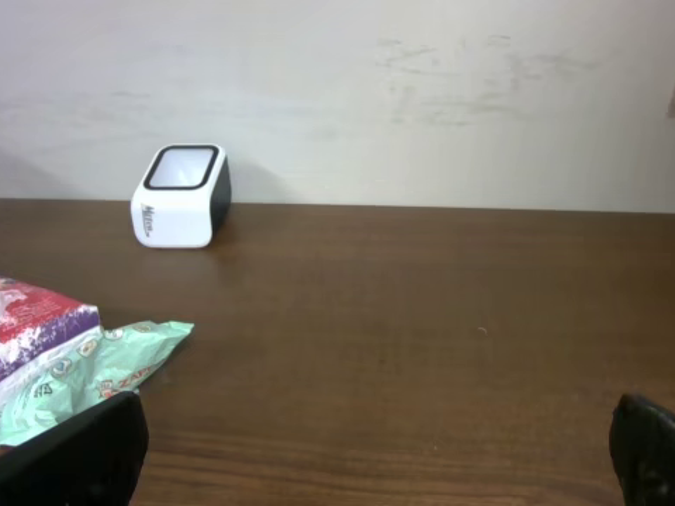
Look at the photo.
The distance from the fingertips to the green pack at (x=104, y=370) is 0.299 m.
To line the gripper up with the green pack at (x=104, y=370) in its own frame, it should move 0.190 m left and 0.139 m down.
